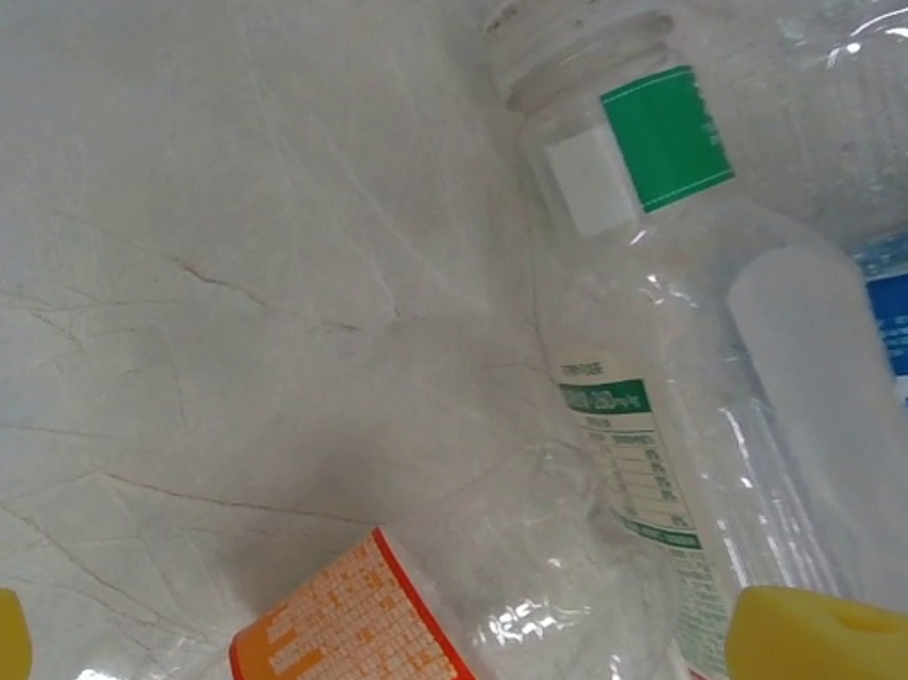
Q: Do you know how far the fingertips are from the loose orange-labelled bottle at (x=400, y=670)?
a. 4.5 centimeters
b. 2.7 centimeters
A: a. 4.5 centimeters
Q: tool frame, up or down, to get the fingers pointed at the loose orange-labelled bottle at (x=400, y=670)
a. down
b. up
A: a. down
